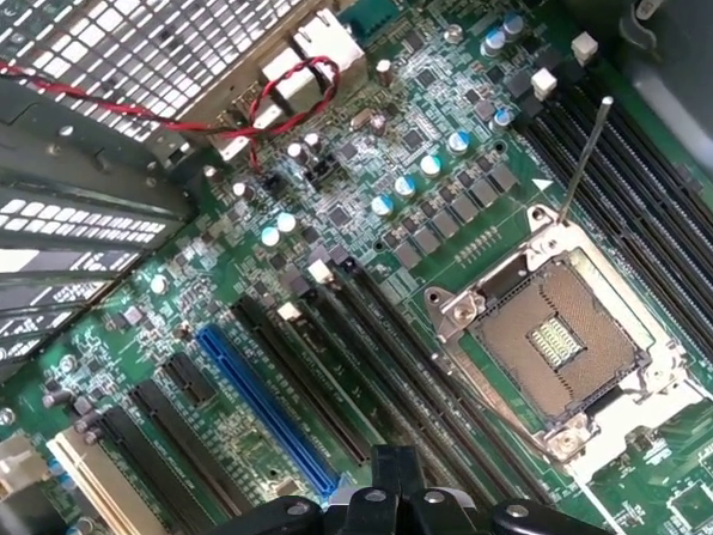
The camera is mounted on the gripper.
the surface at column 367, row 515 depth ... 88 millimeters.
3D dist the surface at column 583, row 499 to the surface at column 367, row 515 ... 157 millimeters.
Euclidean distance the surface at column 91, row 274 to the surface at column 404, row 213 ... 135 millimeters.
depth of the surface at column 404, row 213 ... 207 millimeters.
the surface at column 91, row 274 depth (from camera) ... 194 millimeters.
